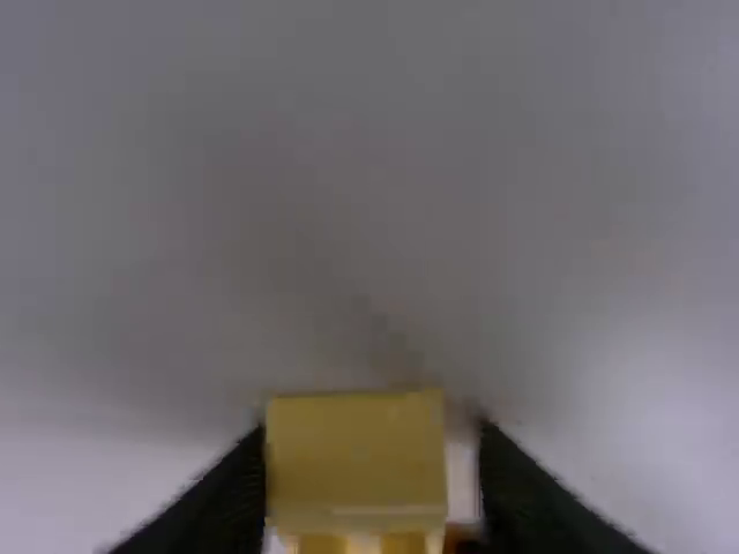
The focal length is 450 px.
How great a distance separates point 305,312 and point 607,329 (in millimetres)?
52

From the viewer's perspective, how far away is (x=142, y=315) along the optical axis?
2.96 inches

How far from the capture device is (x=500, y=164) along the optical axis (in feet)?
0.19

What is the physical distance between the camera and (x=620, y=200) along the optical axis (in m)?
0.06

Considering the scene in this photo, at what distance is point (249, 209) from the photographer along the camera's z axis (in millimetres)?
62

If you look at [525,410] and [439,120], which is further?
[525,410]

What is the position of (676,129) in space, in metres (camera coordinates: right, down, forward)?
(0.037, -0.019, 0.055)

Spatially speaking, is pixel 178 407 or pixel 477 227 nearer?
pixel 477 227

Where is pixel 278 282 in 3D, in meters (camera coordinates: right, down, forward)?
(-0.014, 0.000, 0.070)

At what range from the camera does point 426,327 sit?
78mm

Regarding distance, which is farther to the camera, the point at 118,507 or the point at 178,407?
the point at 118,507

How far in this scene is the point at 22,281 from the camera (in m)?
0.07

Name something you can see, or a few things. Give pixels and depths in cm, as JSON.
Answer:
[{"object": "yellow block", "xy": [357, 457], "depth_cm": 8.2}]

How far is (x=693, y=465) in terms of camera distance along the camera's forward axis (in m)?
0.11

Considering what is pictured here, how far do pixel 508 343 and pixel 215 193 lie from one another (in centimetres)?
5.5

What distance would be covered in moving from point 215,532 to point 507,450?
4.8 cm

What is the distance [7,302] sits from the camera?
0.07 metres

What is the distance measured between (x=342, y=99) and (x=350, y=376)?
5.2cm
